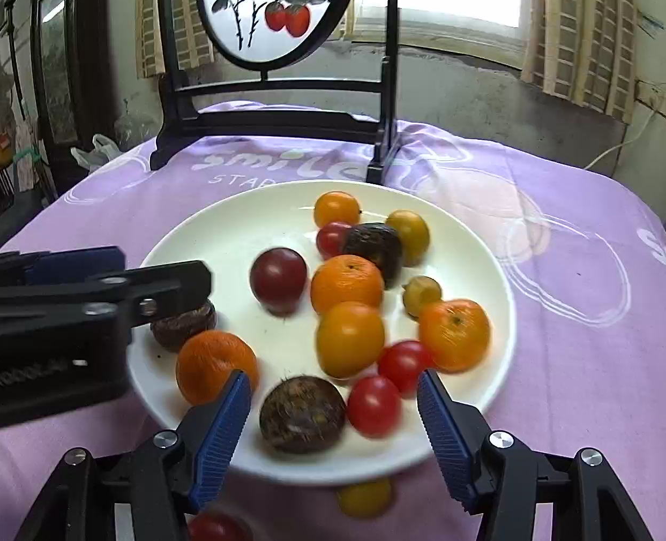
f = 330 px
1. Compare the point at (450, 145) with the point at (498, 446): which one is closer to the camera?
The point at (498, 446).
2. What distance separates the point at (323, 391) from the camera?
149 millimeters.
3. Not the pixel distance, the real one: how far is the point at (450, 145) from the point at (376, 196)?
232 millimeters.
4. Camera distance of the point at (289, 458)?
133 millimeters.
